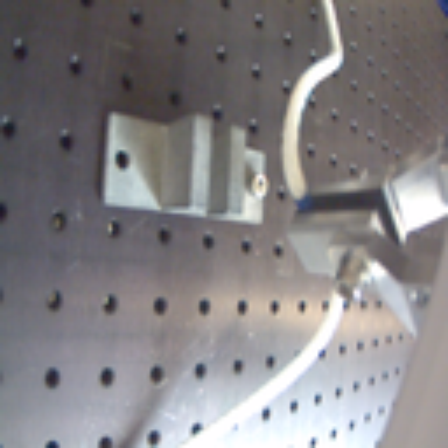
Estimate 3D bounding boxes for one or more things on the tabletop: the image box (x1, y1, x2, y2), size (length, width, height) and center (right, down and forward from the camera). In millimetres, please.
1. silver metal bracket: [105, 112, 270, 224]; [85, 31, 27]; [-7, -18, 160] mm

